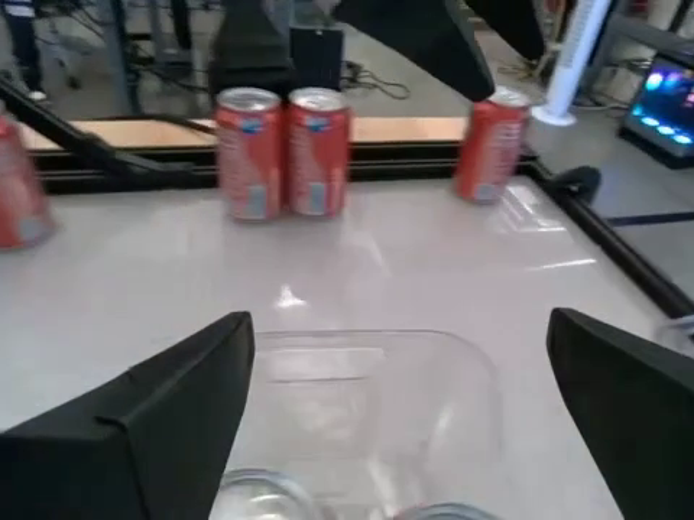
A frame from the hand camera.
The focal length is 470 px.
> Compared to pixel (214, 376), how much farther from the lens is pixel (558, 136)? Tell me briefly.
Depth difference is 102.7 inches.
> Along the viewing direction, how far away is pixel (65, 184)? Tell me briefly.
Roughly 20.1 inches from the viewpoint.
> Work out how far pixel (498, 234) is from the camera's viewpoint. Tell me briefly.
Approximately 20.5 inches.
> how far away is pixel (220, 315) from the camera in this shot
Tell me briefly.
It's roughly 15.6 inches from the lens.
